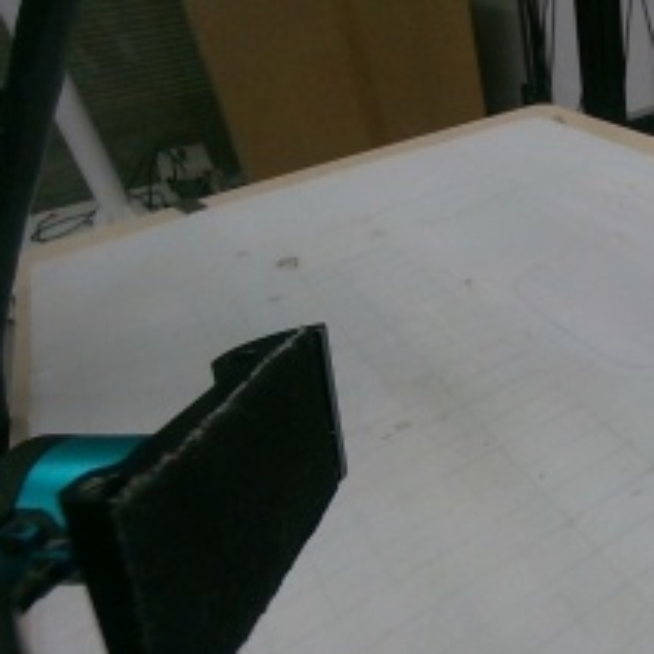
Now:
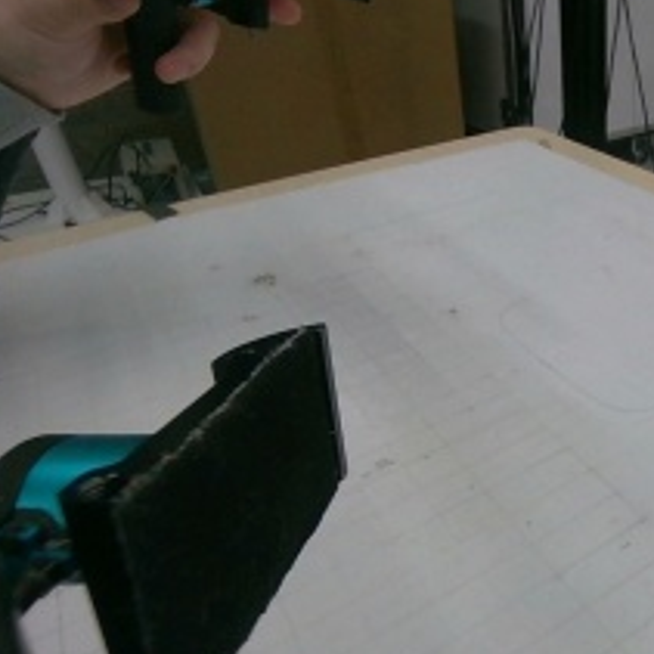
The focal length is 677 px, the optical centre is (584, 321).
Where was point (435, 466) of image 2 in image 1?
[452, 426]
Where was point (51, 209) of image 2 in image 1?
[96, 218]
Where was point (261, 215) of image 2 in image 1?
[284, 203]
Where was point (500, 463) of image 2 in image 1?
[514, 421]
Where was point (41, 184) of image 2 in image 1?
[86, 195]
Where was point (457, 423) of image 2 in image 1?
[472, 385]
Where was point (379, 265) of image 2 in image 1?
[397, 243]
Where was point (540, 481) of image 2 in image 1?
[553, 436]
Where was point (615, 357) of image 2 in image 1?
[627, 318]
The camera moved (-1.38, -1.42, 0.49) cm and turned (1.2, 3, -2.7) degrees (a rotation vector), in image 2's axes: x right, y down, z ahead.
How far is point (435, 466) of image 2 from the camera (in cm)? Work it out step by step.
In image 1: (452, 426)
Lens distortion: small
Corrected for the turn = (452, 426) rotated by (-1.2, -3, 2.7) degrees = (409, 435)
Disparity in y = 435 - 466 = -31 px
Pixels from centre = 435 - 321 = 114 px
Depth = (focal length * move down - pixels from centre * move ahead) / disparity = (677 * (-1.42) - 114 * 0.49) / (-31) = (-961.34 - 55.86) / (-31) = -1017.2 / (-31) = 32.8 cm
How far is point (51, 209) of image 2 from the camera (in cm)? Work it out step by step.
In image 1: (96, 218)
Lens distortion: too large to triangulate
Estimated depth ~ 226.5 cm
